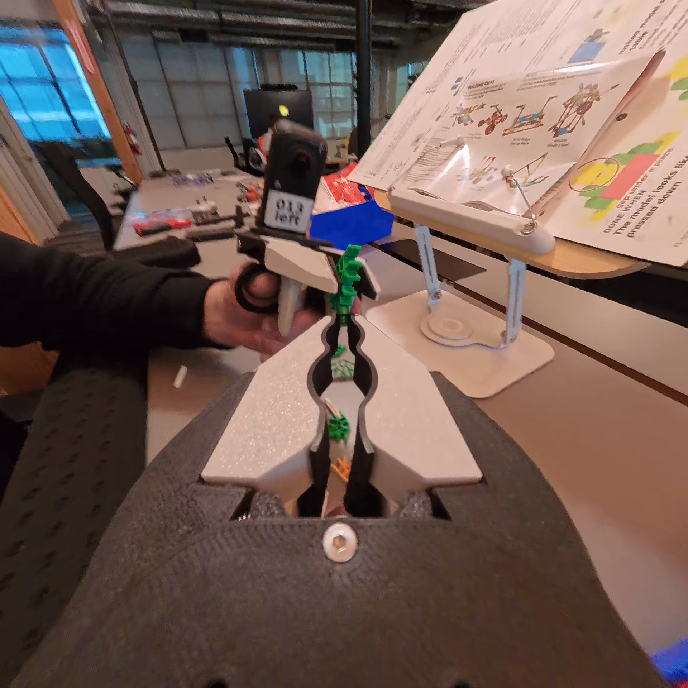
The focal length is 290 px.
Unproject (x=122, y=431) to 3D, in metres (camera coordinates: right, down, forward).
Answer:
(-0.214, 0.084, 0.279)

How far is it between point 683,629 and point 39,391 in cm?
93.9

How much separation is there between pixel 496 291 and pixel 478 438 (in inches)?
20.31

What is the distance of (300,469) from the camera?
0.069 meters

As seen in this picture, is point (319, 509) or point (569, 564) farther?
point (319, 509)

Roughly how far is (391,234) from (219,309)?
0.599 m

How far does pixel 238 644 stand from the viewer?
1.54 inches

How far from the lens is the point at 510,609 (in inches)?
1.67

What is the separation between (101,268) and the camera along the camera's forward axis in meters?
0.349

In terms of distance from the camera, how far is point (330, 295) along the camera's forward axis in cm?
14.9

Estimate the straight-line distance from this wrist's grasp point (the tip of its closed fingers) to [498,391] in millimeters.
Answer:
251

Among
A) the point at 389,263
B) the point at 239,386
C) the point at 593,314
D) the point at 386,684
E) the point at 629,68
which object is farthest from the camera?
the point at 389,263

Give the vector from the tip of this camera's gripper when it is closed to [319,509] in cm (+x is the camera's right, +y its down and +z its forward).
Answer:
(-2.1, 14.8, 8.0)

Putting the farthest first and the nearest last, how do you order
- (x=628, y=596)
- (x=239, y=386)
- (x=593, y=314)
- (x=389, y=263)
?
(x=389, y=263)
(x=593, y=314)
(x=628, y=596)
(x=239, y=386)

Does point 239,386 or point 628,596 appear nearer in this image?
point 239,386

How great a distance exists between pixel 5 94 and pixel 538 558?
712.5 centimetres

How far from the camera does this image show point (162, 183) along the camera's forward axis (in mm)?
1886

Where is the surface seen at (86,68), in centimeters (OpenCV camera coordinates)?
(-295.7, -316.3, 331.5)

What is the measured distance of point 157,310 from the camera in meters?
0.338

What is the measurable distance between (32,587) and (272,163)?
0.333 meters

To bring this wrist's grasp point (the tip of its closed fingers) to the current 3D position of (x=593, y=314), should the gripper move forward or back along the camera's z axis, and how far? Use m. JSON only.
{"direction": "forward", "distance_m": 0.291}

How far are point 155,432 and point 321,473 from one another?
18.3 centimetres

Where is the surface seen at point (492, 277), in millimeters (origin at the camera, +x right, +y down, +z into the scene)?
(287, -129, 559)

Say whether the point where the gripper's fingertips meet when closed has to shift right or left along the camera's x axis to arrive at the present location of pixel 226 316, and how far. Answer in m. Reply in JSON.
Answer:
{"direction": "left", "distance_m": 0.126}

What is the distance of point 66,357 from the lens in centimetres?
36.3

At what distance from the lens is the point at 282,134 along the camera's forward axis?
219 millimetres

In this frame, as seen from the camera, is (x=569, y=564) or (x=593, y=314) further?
(x=593, y=314)
